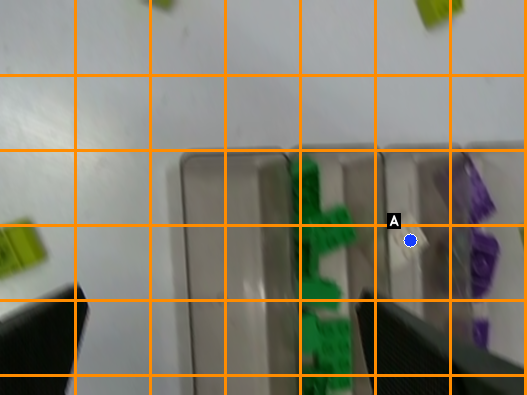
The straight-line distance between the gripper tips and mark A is 12.4 inches.
